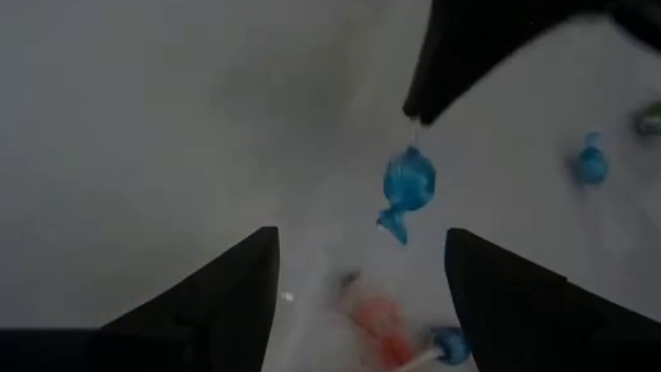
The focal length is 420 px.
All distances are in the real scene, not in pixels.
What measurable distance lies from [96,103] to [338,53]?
0.138m

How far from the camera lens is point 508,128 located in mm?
294

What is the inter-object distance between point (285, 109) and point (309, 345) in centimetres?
12.9

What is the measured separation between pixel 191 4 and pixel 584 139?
0.970ft

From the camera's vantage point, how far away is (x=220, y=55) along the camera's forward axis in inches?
9.06

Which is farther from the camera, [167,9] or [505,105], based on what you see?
[505,105]

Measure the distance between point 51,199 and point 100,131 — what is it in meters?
0.038

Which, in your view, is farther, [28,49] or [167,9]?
[167,9]

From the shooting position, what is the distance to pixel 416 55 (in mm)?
278

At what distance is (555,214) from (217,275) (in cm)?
28.2

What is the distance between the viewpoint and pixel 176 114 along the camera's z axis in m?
0.216

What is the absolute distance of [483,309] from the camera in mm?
87

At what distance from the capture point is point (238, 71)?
232 millimetres

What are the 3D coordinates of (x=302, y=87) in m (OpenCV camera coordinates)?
(-0.017, -0.058, 0.244)

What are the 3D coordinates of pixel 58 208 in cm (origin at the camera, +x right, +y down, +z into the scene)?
(-12.5, 1.0, 19.0)

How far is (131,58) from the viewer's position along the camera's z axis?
0.213 m

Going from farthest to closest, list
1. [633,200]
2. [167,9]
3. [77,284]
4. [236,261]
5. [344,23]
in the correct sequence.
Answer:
1. [633,200]
2. [344,23]
3. [167,9]
4. [77,284]
5. [236,261]

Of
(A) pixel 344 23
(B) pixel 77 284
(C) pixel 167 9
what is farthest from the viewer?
(A) pixel 344 23

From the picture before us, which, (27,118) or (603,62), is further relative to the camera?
(603,62)

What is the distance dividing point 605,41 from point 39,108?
414 mm

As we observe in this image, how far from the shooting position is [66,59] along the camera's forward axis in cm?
20.2

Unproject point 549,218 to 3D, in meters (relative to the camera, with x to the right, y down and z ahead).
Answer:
(0.154, 0.023, 0.291)

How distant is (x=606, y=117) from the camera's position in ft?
1.089
